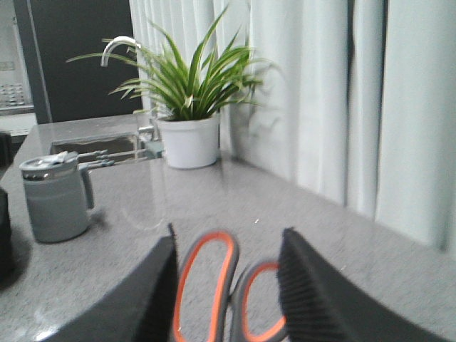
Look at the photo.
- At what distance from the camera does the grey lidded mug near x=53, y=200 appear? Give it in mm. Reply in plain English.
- Along the camera's viewing axis, the grey lidded mug near x=53, y=200 is 560 millimeters out.
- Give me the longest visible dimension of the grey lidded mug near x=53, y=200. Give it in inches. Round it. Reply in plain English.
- The overall length of the grey lidded mug near x=53, y=200 works out to 6 inches.
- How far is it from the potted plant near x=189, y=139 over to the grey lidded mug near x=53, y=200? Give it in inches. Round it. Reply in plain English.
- Measured point to point, the potted plant near x=189, y=139 and the grey lidded mug near x=53, y=200 are 17 inches apart.
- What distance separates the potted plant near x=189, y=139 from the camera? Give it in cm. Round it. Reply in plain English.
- The z-distance from the camera to the potted plant near x=189, y=139 is 93 centimeters.
